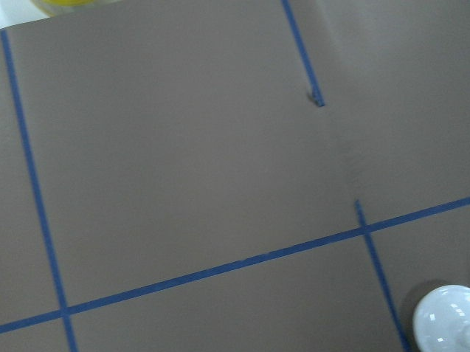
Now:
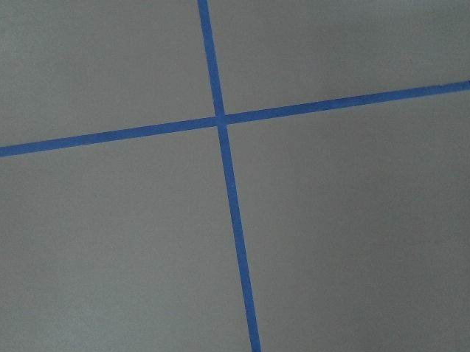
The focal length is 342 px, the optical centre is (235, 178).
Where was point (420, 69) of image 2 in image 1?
[252, 239]
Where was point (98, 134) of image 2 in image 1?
out of view
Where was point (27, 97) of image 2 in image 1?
out of view
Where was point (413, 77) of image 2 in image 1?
[247, 245]
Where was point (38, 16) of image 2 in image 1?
out of view
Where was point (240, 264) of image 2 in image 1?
out of view
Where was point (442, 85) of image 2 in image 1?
[272, 249]
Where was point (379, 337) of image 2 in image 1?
out of view
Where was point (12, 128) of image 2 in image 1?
out of view
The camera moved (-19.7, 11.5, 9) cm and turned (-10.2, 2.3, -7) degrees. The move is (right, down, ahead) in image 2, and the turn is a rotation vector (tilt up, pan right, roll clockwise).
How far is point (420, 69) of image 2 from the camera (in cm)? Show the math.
In image 1: (252, 239)
Lens distortion: small
Corrected for the turn = (252, 239) rotated by (10.2, -2.3, 7) degrees = (234, 178)
Disparity in x = 234 - 420 = -186 px
Pixels from centre = 234 - 235 = -1 px
Depth = (focal length * move right - pixels from centre * move ahead) / disparity = (342 * (-19.7) - (-1) * 9) / (-186) = (-6737.4 - (-9)) / (-186) = -6728.4 / (-186) = 36.2 cm
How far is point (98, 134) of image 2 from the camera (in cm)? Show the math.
In image 1: out of view, so can't triangulate
Depth ~ 35.3 cm
